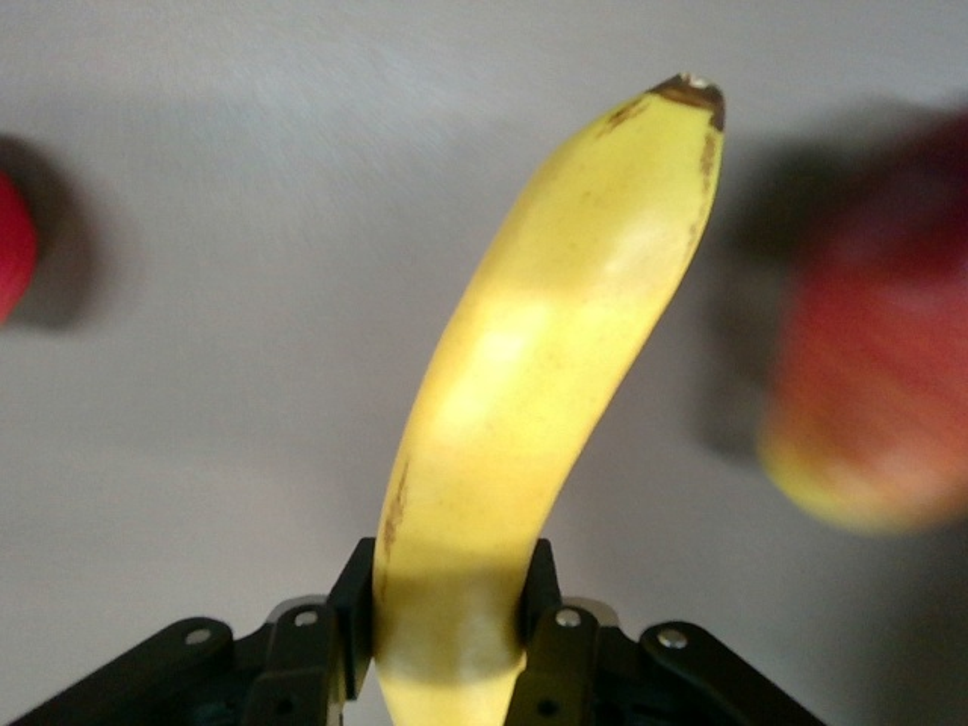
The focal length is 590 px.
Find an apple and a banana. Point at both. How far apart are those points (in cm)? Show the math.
Apple: pixel (865, 424), depth: about 15.3 cm
Banana: pixel (577, 279), depth: about 10.7 cm
Offset in the image plane: about 8.9 cm
Depth offset = 15.3 - 10.7 = 4.6 cm
Distance = sqrt(offset in the image plane^2 + depth offset^2) = sqrt(8.9^2 + 4.6^2) = 10.0 cm
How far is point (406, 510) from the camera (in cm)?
12.3
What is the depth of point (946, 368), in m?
0.139
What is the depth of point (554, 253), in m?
0.108
